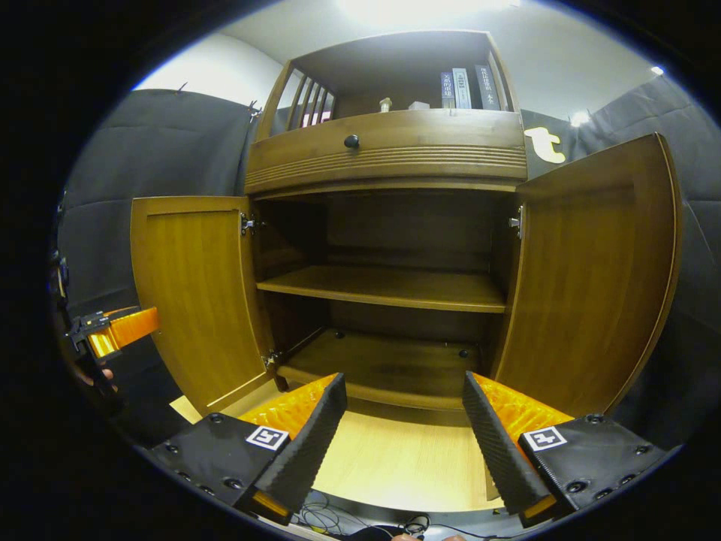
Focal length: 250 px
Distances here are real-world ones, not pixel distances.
As the crow flies, the spot at pixel (372, 112) to the spot at pixel (276, 410) is 0.964 m.
As the crow flies, the spot at pixel (237, 247) to the spot at pixel (432, 219) is 0.538 m.
As the crow flies, the spot at pixel (203, 273) to the spot at pixel (481, 430) is 0.491 m.
The spot at pixel (276, 410) appears at a camera distance of 0.097 m.
Of the spot at pixel (237, 247) and the spot at pixel (203, 273), the more remote from the camera is the spot at pixel (237, 247).
In this image, the depth of the spot at pixel (432, 219) is roughly 0.680 m.
The spot at pixel (481, 430) has a depth from the camera of 0.082 m.
